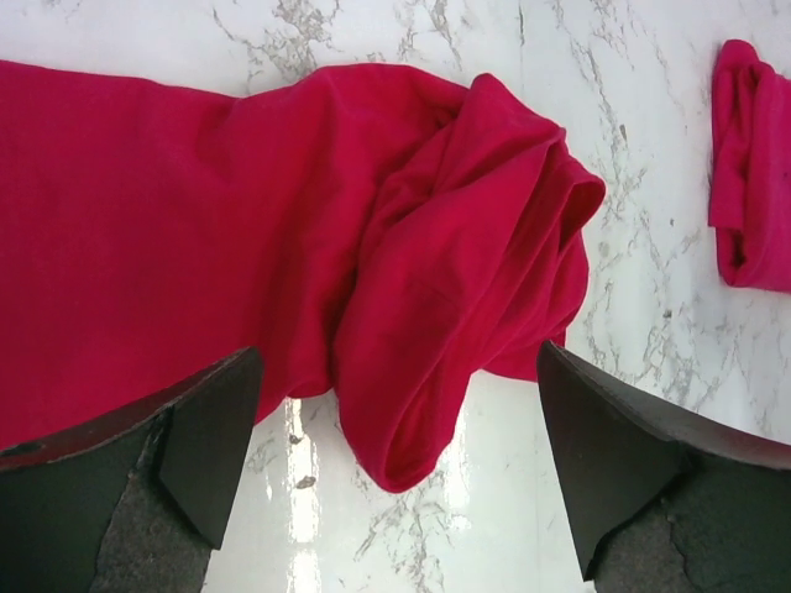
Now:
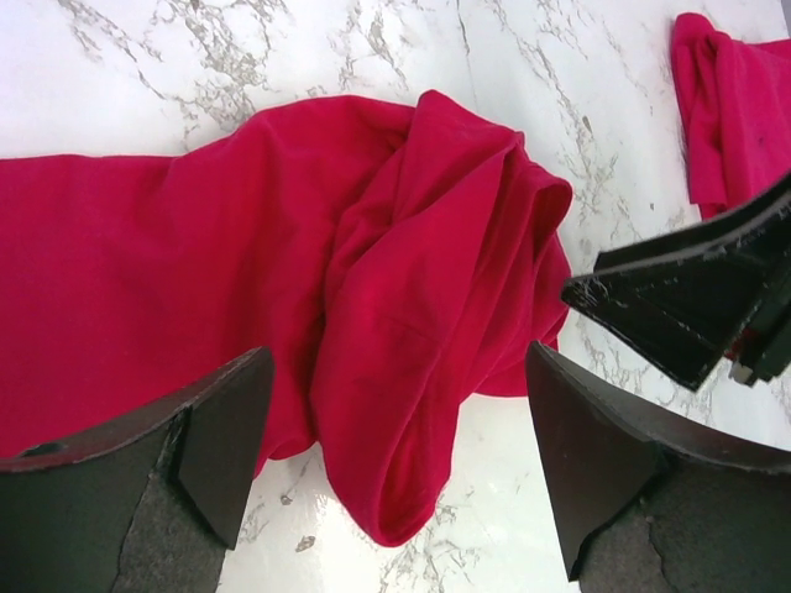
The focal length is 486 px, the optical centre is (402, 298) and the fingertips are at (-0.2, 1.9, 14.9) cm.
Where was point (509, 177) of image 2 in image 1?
[549, 168]
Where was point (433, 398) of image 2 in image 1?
[448, 363]
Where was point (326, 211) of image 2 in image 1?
[372, 173]
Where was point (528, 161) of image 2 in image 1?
[568, 156]
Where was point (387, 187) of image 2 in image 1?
[431, 159]
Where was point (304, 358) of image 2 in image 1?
[333, 308]
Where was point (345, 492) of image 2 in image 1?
[355, 436]
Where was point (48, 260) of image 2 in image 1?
[112, 176]
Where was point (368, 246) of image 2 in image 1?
[409, 211]
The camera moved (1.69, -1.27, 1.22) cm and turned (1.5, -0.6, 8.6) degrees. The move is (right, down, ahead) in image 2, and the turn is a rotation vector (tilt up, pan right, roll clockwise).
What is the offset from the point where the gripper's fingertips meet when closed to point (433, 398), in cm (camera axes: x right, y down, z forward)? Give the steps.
Same point in image 1: (448, 363)
Lens distortion: small
Corrected for the turn = (448, 363) rotated by (-1.5, 0.6, -8.6) degrees = (464, 368)
Disparity in x = 464 - 433 = 31 px
Pixels from centre = 464 - 402 = 62 px
Depth = (focal length * move right - pixels from centre * move ahead) / disparity = (486 * 1.69 - 62 * 1.22) / 31 = (821.34 - 75.64) / 31 = 745.7 / 31 = 24.1 cm
Right of the camera = (x - centre x) * depth / focal length = (433 - 402) * 24.1 / 486 = 1.5 cm
Down from the camera = (y - centre y) * depth / focal length = (398 - 298) * 24.1 / 486 = 5.0 cm
From the fingertips = (right, down, depth) - fingertips = (1.5, 5.0, 24.1) - (-0.2, 1.9, 14.9) = (1.7, 3.1, 9.2) cm
Between the fingers? no
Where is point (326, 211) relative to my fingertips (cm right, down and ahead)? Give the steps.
Same point in image 1: (372, 173)
Lens distortion: small
Corrected for the turn = (372, 173) rotated by (-1.5, 0.6, -8.6) degrees = (360, 192)
Disparity in x = 360 - 326 = 34 px
Pixels from centre = 360 - 402 = -42 px
Depth = (focal length * move right - pixels from centre * move ahead) / disparity = (486 * 1.69 - (-42) * 1.22) / 34 = (821.34 - (-51.24)) / 34 = 872.58 / 34 = 25.7 cm
Right of the camera = (x - centre x) * depth / focal length = (326 - 402) * 25.7 / 486 = -4.0 cm
Down from the camera = (y - centre y) * depth / focal length = (211 - 298) * 25.7 / 486 = -4.6 cm
From the fingertips = (right, down, depth) - fingertips = (-4.0, -4.6, 25.7) - (-0.2, 1.9, 14.9) = (-3.8, -6.5, 10.8) cm
Between the fingers? no
